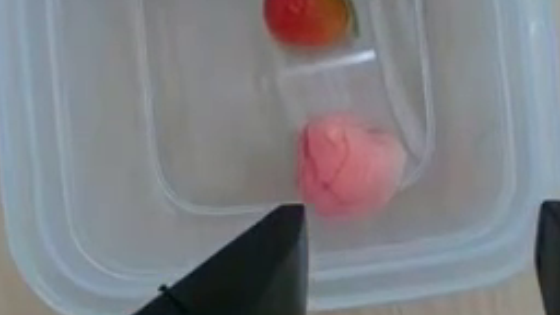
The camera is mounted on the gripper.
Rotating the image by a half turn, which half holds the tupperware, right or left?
Right
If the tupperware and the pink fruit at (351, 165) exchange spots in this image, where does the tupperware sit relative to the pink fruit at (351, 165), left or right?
Right
